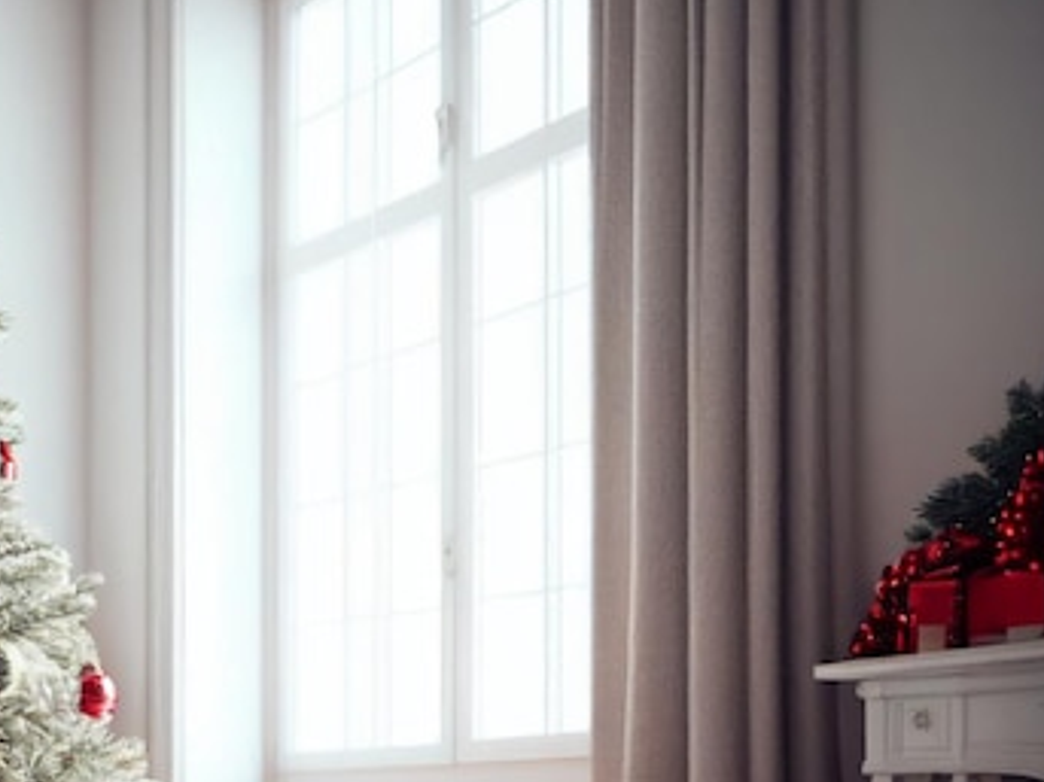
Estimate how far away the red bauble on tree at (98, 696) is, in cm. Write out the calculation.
Opposite edges: (96, 665), (96, 720)
Physical span ≈ 11.5 cm
Span in the image = 720 − 665 = 55 px
Focal length ≈ 2230 px
Depth = focal length × physical span ÷ span in the image = 2230 × 11.5 ÷ 55 = 466.3 cm
